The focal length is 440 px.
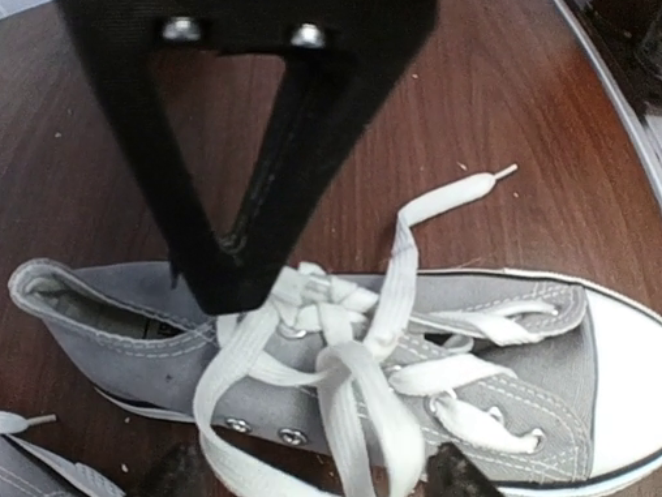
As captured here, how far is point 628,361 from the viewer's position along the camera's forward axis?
12.4cm

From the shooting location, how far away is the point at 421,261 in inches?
7.80

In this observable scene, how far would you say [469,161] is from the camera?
0.740ft

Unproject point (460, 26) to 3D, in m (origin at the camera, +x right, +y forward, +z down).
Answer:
(0.098, 0.288, -0.164)

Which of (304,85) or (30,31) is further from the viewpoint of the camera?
(30,31)

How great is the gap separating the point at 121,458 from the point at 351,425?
11.6cm

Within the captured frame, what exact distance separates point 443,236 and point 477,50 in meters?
0.16

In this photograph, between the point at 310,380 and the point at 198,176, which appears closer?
the point at 310,380

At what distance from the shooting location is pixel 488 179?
21.7 centimetres

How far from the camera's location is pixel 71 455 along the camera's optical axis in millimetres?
160

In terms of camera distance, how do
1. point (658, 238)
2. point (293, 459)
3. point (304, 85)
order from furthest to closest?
point (658, 238) → point (293, 459) → point (304, 85)

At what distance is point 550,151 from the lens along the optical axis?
0.741ft

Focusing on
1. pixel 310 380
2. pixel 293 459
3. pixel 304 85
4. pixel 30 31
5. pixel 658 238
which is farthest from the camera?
pixel 30 31

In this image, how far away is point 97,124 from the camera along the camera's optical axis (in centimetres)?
26.3

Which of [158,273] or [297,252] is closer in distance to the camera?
[158,273]

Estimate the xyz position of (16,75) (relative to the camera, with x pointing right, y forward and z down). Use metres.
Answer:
(-0.296, 0.317, -0.163)

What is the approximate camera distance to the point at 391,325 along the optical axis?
0.387ft

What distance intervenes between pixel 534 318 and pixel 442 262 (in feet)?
0.22

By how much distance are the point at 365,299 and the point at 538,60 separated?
0.24 m

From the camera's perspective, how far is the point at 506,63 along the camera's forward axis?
0.870 feet

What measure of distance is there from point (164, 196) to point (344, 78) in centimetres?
3.9

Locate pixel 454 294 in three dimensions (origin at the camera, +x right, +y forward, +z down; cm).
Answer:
(4.5, 15.5, 1.7)

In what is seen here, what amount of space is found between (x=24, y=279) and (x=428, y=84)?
0.24 metres
